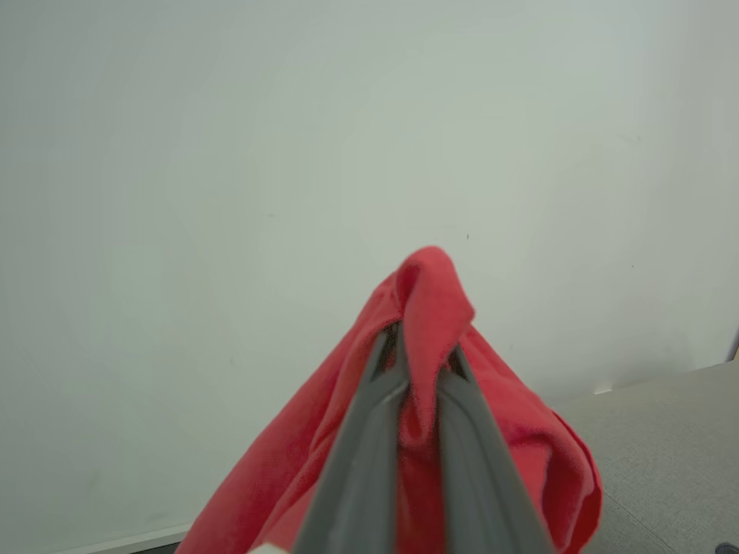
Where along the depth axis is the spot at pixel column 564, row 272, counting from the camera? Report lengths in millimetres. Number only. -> 838
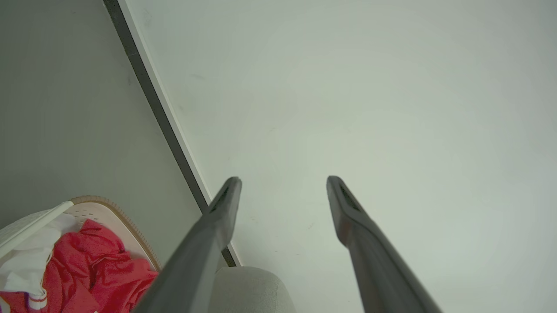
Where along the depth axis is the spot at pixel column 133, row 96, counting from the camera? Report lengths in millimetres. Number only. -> 618
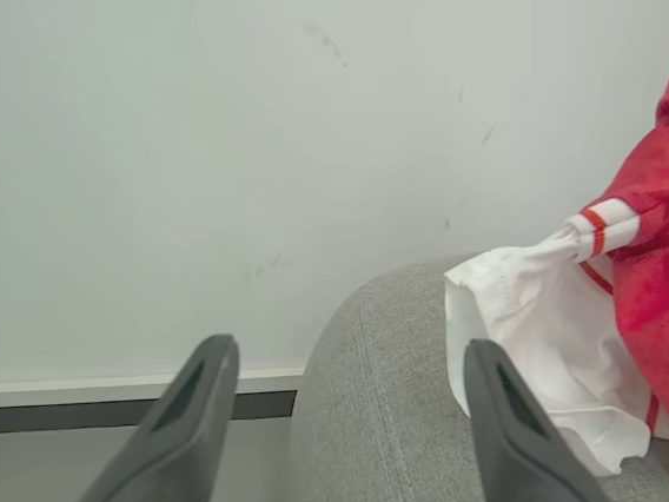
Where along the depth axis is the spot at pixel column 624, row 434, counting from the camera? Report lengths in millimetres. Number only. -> 185
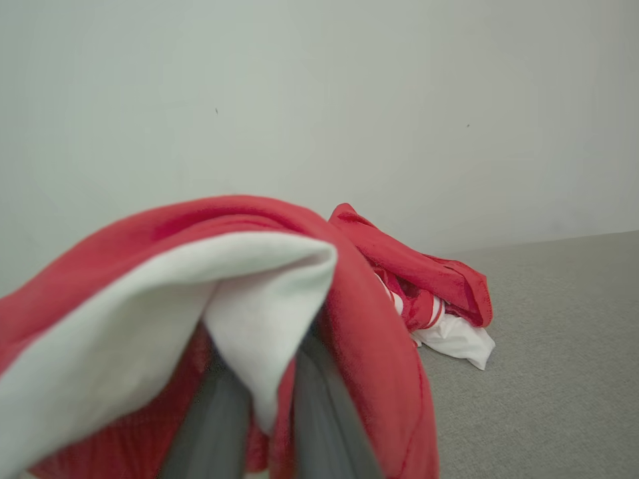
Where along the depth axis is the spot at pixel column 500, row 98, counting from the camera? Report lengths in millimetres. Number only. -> 762
